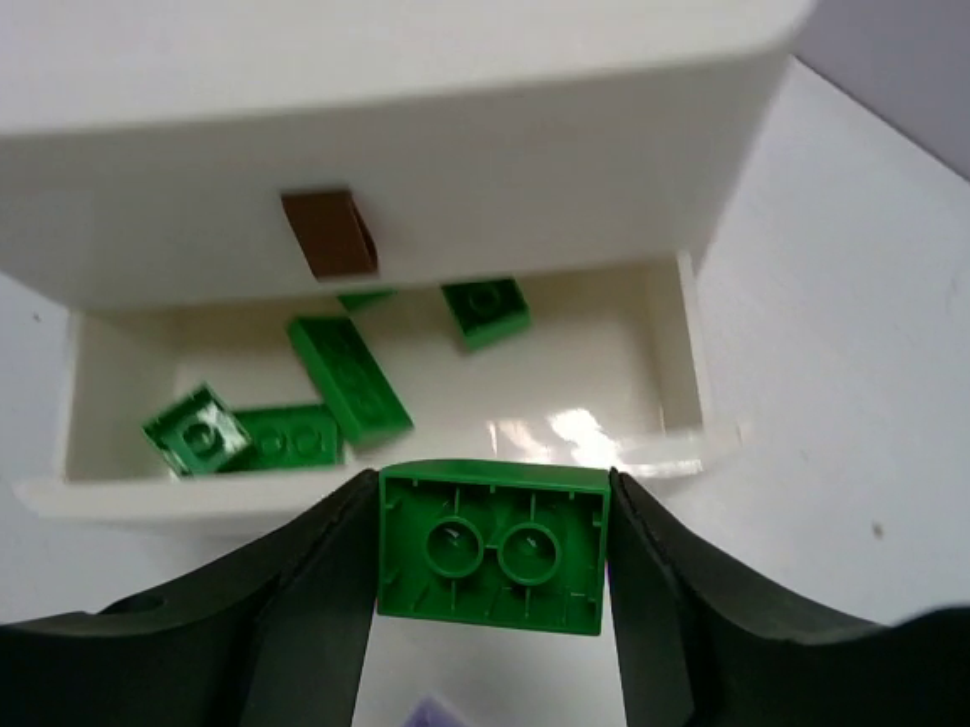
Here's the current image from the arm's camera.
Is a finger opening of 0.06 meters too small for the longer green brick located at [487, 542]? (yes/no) No
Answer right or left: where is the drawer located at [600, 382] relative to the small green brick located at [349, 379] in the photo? Right
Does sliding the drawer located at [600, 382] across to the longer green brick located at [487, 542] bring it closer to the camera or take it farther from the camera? Closer
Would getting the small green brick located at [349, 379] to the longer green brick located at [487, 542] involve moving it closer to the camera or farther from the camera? Closer
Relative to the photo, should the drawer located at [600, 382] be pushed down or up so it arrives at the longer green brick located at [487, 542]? Down
